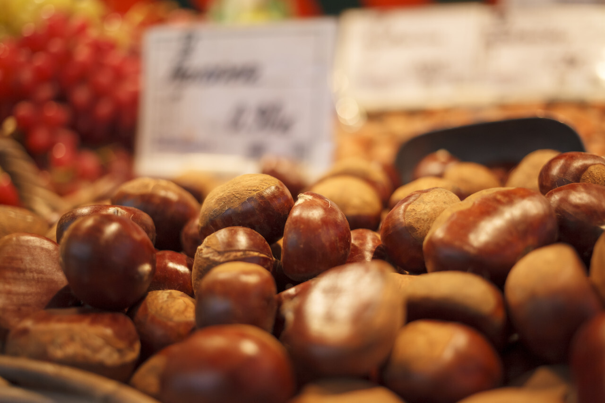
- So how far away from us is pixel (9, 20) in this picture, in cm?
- The depth is 37 cm.
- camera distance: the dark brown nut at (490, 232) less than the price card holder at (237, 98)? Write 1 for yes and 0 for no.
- 1
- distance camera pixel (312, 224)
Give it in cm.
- Somewhere near 18 cm.
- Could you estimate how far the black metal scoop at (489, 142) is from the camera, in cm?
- Approximately 28 cm.
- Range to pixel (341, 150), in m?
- 0.36 m, roughly.
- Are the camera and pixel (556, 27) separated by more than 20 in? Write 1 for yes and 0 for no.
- 0
